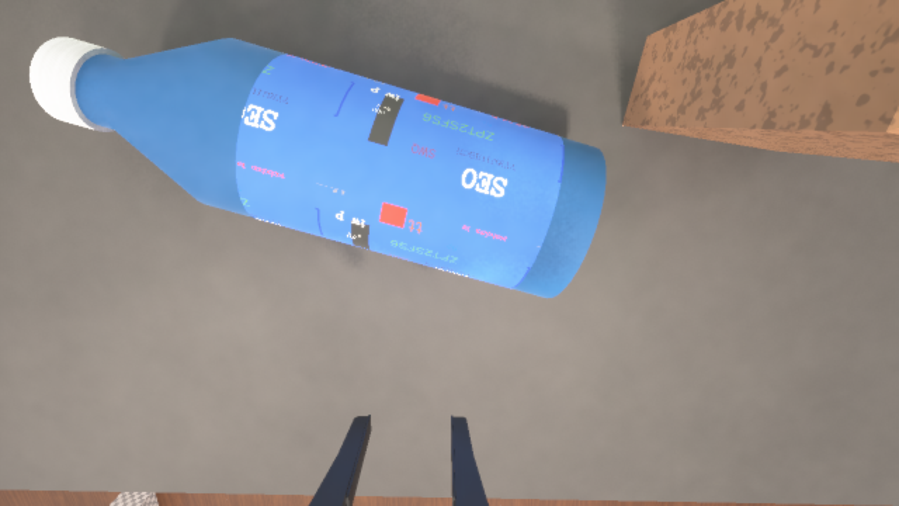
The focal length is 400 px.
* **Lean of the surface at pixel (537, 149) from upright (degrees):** 38
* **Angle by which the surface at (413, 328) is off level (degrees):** 0
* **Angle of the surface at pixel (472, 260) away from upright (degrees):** 55
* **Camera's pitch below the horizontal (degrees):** 71
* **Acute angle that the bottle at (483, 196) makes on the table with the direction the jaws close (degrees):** 15
